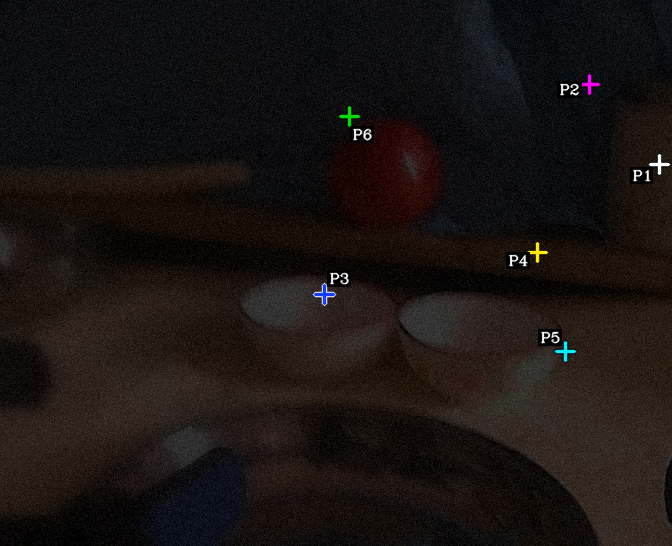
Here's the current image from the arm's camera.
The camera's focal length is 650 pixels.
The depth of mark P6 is 43.9 cm.
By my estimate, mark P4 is 36.7 cm from the camera.
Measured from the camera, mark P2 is 40.9 cm away.
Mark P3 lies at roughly 39.0 cm from the camera.
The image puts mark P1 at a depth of 35.8 cm.
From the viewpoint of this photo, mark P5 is 37.3 cm away.
